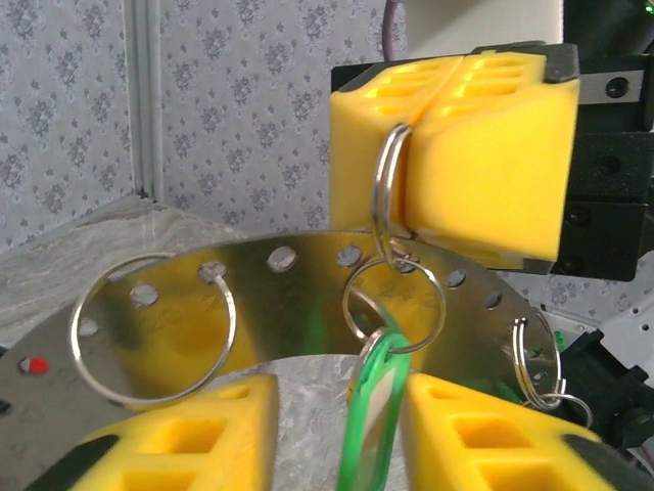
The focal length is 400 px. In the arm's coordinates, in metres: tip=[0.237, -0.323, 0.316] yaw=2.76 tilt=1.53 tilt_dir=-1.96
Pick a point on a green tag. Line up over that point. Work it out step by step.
Green tag: pixel (375, 403)
Going straight down, the gripper lands at: (337, 397)
Gap right in the picture ≈ 0.009 m
Gap up in the picture ≈ -0.002 m
Picture right, in the arm's axes = (cos(yaw), sin(yaw)) = (cos(2.76), sin(2.76)) = (-0.928, 0.372)
Picture up, in the arm's axes = (-sin(yaw), cos(yaw)) = (-0.372, -0.928)
Move = gap right × picture right + gap up × picture up = 0.009 × (-0.928, 0.372) + (-0.002) × (-0.372, -0.928) = (-0.008, 0.005) m
Target = tip + move = (0.237, -0.323) + (-0.008, 0.005) = (0.229, -0.318) m
Distance to move = √((-0.008)² + 0.005²) = 0.009 m
Lined up to begin with (within 0.02 m)? 0.009 < 0.02, so yes
